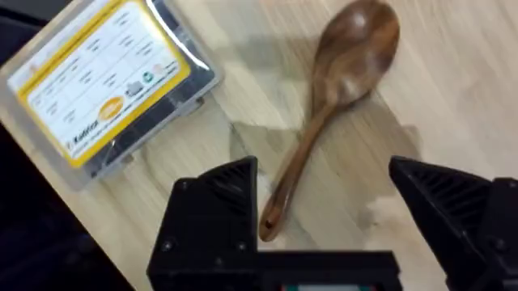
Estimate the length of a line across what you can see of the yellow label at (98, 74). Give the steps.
Actual size ≈ 9.8 cm
Edge pixels: (69, 39), (135, 117)
Size in pixels = √((135 - 69)² + (117 - 39)²) = 102 px
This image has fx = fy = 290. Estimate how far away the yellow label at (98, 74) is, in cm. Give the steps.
Distance = focal length × actual size / size in pixels = 290 × 9.8 / 102 = 27.9 cm
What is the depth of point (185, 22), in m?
0.300
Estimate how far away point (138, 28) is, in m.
0.270
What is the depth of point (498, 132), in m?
0.280
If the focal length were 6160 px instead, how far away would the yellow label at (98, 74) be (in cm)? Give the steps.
Distance = focal length × actual size / size in pixels = 6160 × 9.8 / 102 = 591.8 cm
